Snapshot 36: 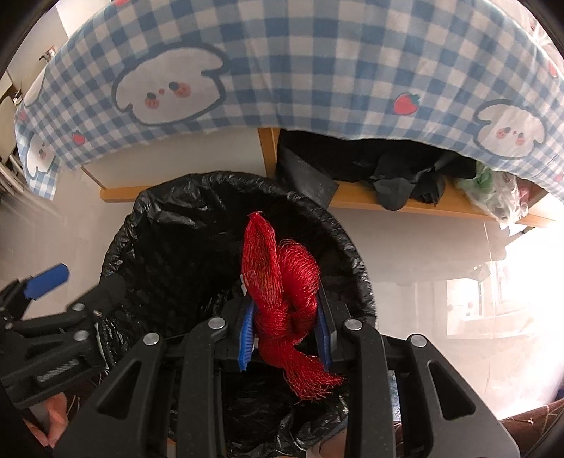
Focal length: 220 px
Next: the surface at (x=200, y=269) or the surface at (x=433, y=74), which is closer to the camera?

The surface at (x=433, y=74)

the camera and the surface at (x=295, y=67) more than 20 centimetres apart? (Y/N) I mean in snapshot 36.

N

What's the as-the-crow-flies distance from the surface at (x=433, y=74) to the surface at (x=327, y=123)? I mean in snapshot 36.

Approx. 10.2 centimetres

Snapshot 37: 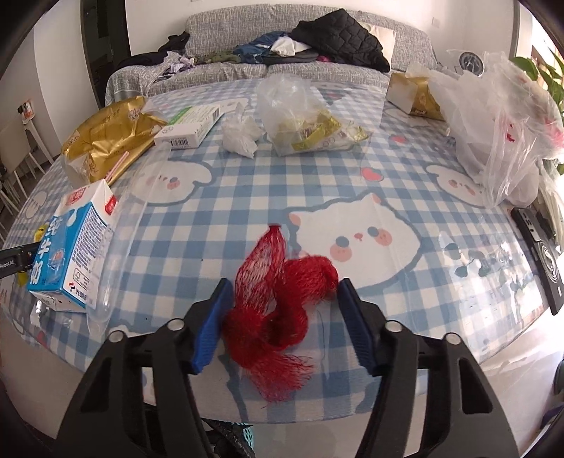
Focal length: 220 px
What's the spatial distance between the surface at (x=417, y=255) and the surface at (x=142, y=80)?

Approx. 131.0 centimetres

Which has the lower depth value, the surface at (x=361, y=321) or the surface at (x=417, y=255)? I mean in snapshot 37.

The surface at (x=361, y=321)

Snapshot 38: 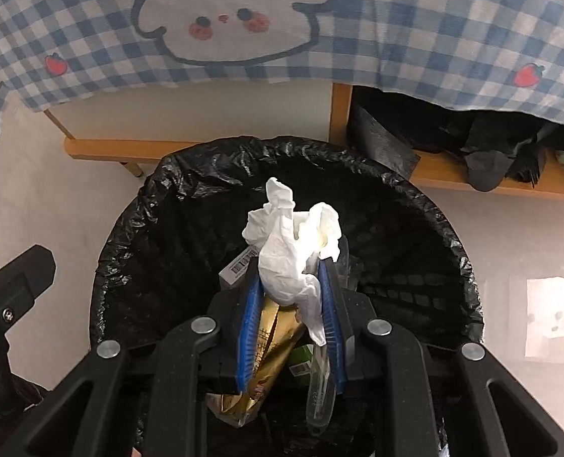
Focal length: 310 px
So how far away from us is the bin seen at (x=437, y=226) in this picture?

Approx. 19.7 centimetres

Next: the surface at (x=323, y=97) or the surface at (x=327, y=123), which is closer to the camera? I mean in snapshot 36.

The surface at (x=323, y=97)

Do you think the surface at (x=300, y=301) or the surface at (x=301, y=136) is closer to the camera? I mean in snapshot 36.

The surface at (x=300, y=301)

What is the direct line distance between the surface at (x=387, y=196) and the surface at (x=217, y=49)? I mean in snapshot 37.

Approx. 160.8 centimetres

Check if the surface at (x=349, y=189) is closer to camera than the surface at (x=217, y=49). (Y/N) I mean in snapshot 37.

Y

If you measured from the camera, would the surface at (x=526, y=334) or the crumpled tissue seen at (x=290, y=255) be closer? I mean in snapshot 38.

The crumpled tissue seen at (x=290, y=255)

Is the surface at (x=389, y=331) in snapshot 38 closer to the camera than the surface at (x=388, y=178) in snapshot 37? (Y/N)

Y

